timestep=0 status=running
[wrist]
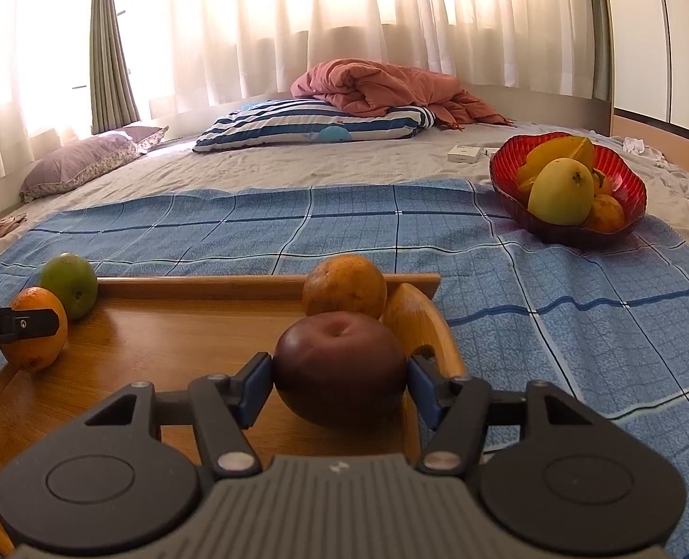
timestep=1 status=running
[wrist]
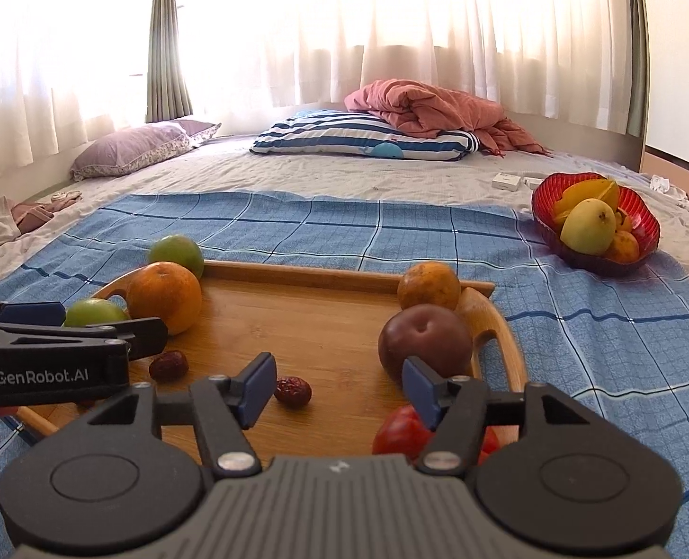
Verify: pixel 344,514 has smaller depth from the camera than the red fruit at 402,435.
Yep.
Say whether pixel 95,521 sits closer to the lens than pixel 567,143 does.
Yep.
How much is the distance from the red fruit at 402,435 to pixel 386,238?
Roughly 32.5 centimeters in a straight line.
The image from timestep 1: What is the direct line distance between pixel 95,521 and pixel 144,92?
About 182.7 centimeters, straight-line.
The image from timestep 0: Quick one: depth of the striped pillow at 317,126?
Roughly 87.8 centimeters.
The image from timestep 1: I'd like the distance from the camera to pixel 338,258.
Maybe 39.8 centimeters.
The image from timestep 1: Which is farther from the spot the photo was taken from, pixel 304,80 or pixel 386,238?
Pixel 304,80, it's more distant.
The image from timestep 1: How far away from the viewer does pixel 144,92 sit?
Pixel 144,92 sits about 131.4 centimeters away.
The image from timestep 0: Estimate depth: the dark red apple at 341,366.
Approximately 11.9 centimeters.
